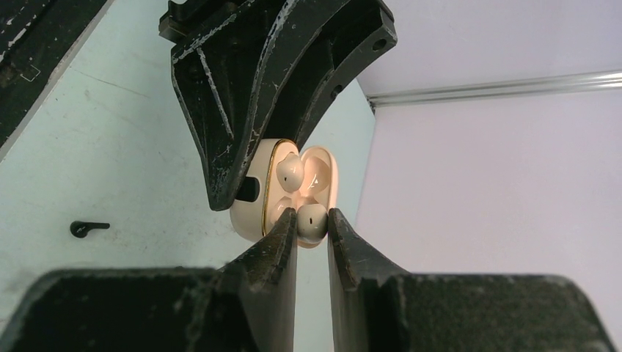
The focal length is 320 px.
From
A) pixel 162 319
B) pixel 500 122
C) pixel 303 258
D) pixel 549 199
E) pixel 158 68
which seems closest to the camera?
pixel 162 319

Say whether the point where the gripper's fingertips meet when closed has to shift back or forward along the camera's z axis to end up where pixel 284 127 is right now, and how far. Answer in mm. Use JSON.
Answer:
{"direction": "forward", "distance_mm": 24}

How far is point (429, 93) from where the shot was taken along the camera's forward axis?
0.92 m

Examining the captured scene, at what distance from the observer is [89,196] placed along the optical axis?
294 mm

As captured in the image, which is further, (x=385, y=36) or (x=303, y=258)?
(x=303, y=258)

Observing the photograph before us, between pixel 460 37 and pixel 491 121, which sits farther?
pixel 491 121

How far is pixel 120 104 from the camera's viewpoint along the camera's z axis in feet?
1.04

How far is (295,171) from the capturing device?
0.15 meters

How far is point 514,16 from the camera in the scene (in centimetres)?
66.1

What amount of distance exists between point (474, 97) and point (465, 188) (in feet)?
0.91

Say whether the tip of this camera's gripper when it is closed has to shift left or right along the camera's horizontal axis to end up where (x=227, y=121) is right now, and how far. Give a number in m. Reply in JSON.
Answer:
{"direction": "left", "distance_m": 0.041}

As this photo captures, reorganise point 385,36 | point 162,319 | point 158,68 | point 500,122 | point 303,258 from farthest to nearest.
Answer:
1. point 500,122
2. point 303,258
3. point 158,68
4. point 385,36
5. point 162,319

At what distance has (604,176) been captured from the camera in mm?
654

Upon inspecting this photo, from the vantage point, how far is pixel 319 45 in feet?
0.55

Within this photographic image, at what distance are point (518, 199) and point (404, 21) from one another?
19.21 inches

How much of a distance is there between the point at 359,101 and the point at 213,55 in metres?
0.74

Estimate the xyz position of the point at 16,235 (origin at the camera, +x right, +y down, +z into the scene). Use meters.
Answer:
(-0.237, 0.047, 0.249)

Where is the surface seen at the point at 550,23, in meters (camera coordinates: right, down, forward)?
(0.496, -0.322, 0.655)

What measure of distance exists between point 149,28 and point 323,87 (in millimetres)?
278

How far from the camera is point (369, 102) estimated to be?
1.01 metres

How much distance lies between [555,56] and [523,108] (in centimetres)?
12.9

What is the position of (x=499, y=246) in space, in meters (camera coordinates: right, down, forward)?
(0.404, 0.153, 0.683)

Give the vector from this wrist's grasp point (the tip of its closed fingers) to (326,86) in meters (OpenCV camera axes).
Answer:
(0.007, -0.065, 0.017)

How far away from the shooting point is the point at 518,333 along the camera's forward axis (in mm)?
30

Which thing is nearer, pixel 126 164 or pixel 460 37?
pixel 126 164

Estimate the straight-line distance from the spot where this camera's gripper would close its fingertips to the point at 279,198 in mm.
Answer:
17

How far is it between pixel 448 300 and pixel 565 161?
86.5 cm
